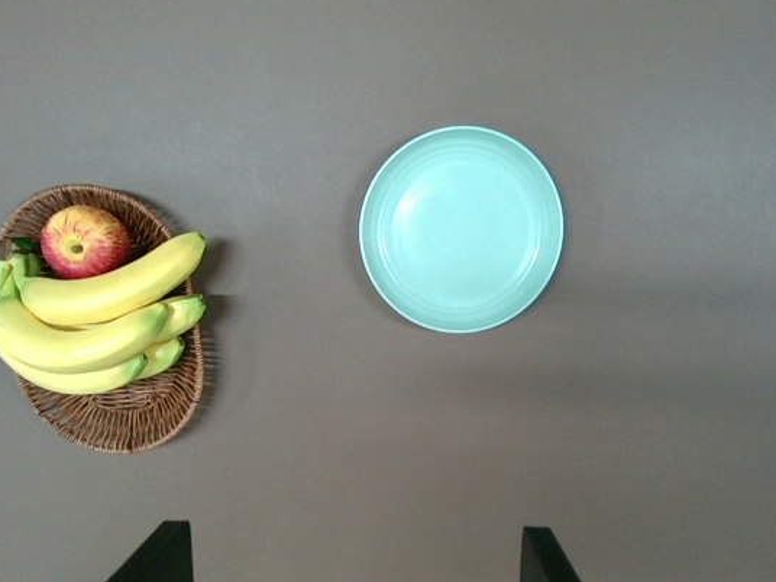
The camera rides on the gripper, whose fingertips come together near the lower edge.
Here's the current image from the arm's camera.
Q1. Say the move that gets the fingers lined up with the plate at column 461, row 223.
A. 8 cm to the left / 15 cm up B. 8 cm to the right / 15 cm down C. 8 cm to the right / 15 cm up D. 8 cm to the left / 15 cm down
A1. C

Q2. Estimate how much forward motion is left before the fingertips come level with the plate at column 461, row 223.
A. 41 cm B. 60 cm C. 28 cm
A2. A

